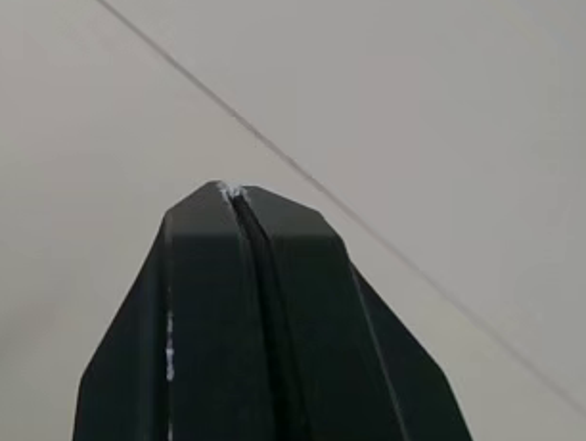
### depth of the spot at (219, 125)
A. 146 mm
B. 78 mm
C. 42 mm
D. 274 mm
D

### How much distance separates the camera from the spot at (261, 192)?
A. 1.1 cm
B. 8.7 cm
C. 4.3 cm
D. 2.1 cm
B

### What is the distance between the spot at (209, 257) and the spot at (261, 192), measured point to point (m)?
0.017 m.

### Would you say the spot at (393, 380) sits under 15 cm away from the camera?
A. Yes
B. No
A

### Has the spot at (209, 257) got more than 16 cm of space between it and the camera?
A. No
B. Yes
A

